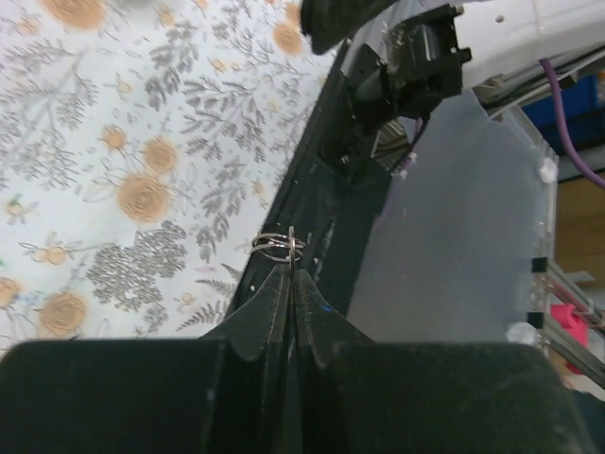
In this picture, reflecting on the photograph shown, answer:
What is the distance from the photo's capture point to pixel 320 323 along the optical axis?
87 millimetres

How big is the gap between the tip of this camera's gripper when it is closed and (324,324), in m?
0.064

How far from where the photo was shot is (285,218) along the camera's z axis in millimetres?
388

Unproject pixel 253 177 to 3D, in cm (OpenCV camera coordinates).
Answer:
(-4.1, -5.3, 37.3)

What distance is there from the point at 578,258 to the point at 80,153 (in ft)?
6.908

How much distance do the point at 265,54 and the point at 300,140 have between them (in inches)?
4.04

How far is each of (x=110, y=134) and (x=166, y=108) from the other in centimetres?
5.7

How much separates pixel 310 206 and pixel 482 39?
0.741 feet

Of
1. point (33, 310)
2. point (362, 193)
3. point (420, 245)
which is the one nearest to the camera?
point (33, 310)

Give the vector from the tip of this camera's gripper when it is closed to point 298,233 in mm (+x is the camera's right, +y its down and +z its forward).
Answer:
(5, -15, 244)

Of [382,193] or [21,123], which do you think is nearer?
[21,123]

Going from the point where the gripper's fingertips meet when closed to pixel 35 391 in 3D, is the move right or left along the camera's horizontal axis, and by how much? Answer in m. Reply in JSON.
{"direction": "left", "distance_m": 0.020}

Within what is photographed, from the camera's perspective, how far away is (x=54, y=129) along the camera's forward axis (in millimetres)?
281

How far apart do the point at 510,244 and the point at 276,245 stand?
0.487 metres

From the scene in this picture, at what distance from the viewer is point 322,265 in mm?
402

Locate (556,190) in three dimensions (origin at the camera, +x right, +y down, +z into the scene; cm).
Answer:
(57.3, -8.7, 80.4)

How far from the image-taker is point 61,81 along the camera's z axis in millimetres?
290

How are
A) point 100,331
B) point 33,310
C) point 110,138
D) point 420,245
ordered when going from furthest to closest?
point 420,245
point 110,138
point 100,331
point 33,310

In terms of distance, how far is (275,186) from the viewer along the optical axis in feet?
1.263

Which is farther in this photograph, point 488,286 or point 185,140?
point 488,286

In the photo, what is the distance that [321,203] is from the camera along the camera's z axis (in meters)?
0.418

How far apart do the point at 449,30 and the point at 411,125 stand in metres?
0.194

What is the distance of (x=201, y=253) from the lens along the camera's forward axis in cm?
32.9

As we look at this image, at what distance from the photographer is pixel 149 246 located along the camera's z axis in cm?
30.5

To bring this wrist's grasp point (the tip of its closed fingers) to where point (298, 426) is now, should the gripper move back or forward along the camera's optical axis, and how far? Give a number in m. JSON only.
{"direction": "back", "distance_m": 0.085}

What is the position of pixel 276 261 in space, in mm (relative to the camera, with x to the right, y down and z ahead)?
(-19, 31, 373)

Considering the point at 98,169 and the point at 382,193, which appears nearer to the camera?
the point at 98,169
